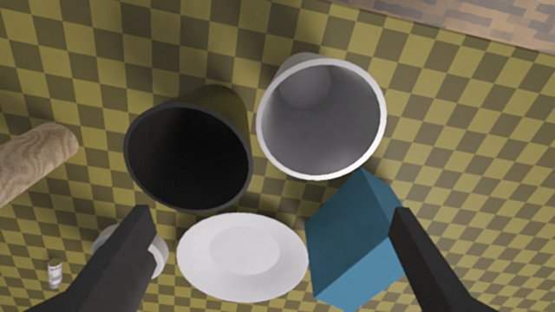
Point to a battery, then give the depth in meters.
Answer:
[55,273], 0.362 meters

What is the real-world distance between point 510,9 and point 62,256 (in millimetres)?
1174

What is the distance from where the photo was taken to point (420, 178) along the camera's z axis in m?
0.30

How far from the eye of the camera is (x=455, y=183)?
30.8 cm

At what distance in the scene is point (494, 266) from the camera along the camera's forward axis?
0.38 m

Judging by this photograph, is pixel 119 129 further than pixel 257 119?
Yes

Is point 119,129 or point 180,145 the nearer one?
point 180,145

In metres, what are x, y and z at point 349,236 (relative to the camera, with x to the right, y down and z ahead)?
(0.068, 0.076, 0.253)

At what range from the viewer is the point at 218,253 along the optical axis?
1.171 ft

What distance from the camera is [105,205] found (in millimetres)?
322

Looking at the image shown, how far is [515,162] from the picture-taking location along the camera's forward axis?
0.966 ft

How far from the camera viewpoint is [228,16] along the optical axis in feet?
0.73

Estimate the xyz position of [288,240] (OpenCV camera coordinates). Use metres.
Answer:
(0.014, 0.106, 0.333)

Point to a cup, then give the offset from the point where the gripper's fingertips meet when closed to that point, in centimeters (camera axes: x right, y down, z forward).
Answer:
(192, 150), offset (-7.7, -3.0, 14.9)

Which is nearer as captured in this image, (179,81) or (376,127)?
(376,127)

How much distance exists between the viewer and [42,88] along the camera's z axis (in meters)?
0.25

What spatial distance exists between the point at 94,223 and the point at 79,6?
24.7 cm

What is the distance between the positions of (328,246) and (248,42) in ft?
0.69

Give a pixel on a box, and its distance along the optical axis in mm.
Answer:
(353, 243), 243 mm

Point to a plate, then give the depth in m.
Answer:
(242,257), 0.361 m

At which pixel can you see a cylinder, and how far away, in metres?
(33,158), 0.230 metres

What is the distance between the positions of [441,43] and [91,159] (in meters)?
0.37
